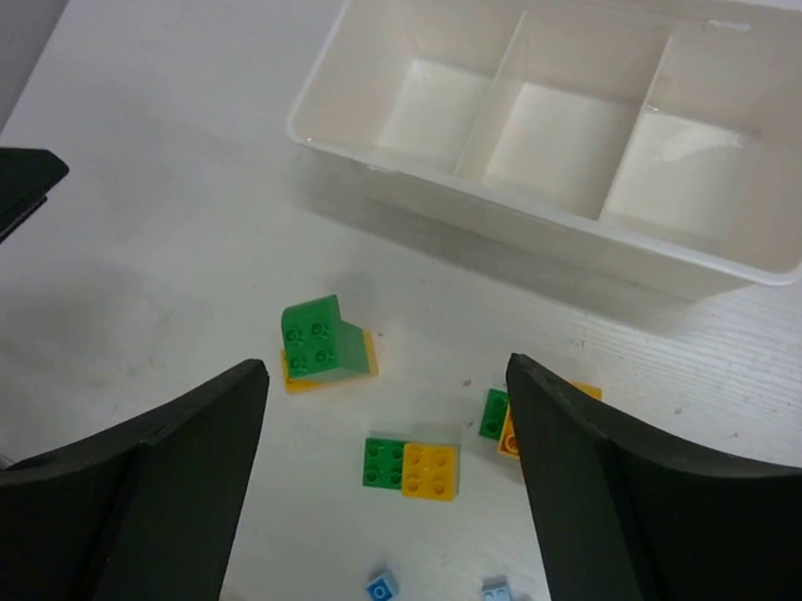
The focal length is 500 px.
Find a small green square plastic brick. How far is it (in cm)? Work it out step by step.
Position in the image: (496, 403)
Opposite edges: (488, 437), (500, 391)
Span in the image = sqrt((500 - 488)**2 + (437 - 391)**2) = 48 px
True span ~ 3.0 cm
Depth = focal length * true span / span in the image = 500 * 3.0 / 48 = 31.2 cm
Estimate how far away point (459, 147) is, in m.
0.365
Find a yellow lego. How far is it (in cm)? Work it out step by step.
Position in the image: (430, 463)
Opposite edges: (428, 499), (432, 444)
Span in the image = sqrt((432 - 428)**2 + (499 - 444)**2) = 55 px
True span ~ 3.2 cm
Depth = focal length * true span / span in the image = 500 * 3.2 / 55 = 29.1 cm
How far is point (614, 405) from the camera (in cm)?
30.8
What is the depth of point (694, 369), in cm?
30.0
